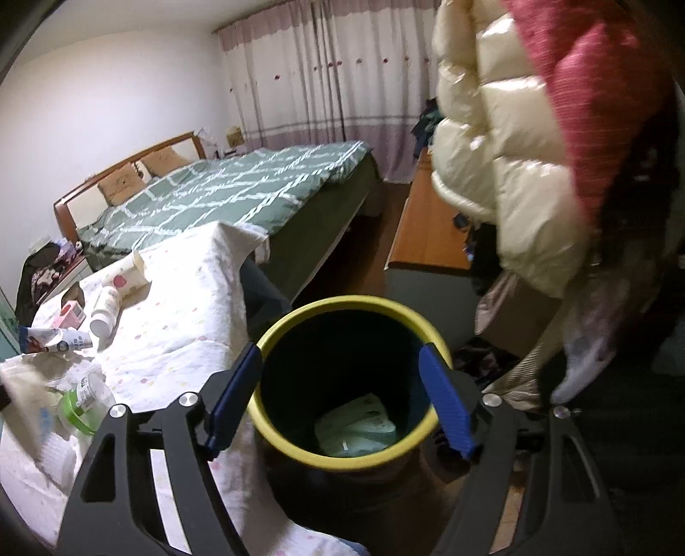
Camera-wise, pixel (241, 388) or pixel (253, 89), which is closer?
pixel (241, 388)
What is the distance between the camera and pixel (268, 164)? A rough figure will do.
roughly 6 feet
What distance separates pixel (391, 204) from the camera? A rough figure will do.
roughly 8 feet
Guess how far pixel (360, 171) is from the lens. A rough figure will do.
roughly 6 feet
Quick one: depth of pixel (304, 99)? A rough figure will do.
roughly 8 feet
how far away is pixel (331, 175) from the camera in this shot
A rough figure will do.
roughly 4 feet
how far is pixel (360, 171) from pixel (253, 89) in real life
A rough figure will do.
roughly 7 feet
